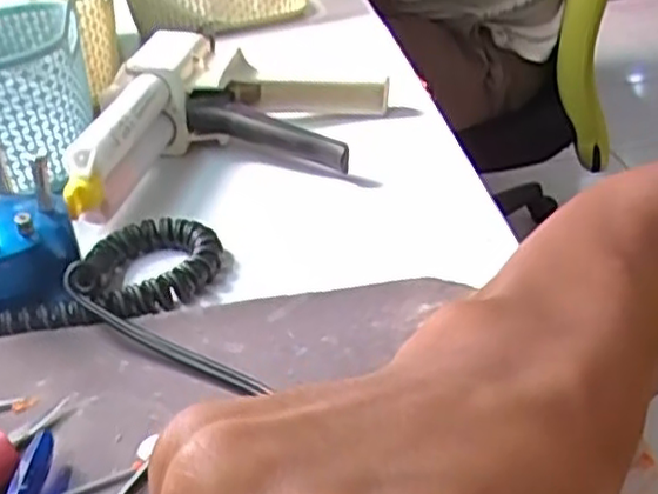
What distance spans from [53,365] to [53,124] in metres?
0.163

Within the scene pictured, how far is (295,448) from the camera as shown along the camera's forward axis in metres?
0.126

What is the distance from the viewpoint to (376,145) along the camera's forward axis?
1.693 ft

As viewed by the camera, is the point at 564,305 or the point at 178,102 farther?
the point at 178,102

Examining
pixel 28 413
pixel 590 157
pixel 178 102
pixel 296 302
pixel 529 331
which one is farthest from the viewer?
pixel 590 157

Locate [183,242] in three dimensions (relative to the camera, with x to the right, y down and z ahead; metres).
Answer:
(-0.069, -0.002, 0.384)

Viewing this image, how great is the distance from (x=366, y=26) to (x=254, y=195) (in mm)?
226

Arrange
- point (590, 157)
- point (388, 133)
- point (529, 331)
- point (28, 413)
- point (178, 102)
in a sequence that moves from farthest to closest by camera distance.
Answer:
point (590, 157) → point (388, 133) → point (178, 102) → point (28, 413) → point (529, 331)

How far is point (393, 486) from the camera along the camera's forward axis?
4.89 inches

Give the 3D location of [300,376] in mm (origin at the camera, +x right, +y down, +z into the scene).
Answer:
(-11, 49, 305)

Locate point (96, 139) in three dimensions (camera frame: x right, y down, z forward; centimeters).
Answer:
(-11.2, -5.2, 38.7)

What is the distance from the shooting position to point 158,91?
446mm

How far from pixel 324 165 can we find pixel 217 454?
320 mm

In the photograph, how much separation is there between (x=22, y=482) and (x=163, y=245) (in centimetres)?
15.8

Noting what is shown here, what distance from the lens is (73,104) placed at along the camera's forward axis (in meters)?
0.442

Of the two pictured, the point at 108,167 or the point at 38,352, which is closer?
the point at 38,352

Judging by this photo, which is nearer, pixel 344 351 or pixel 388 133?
pixel 344 351

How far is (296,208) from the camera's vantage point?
0.488 metres

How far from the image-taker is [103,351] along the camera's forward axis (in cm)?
32.6

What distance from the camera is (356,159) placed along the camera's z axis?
1.724ft

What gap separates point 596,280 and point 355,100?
0.948ft

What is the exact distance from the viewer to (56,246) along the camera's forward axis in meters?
0.362

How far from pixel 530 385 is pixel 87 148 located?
0.272 m
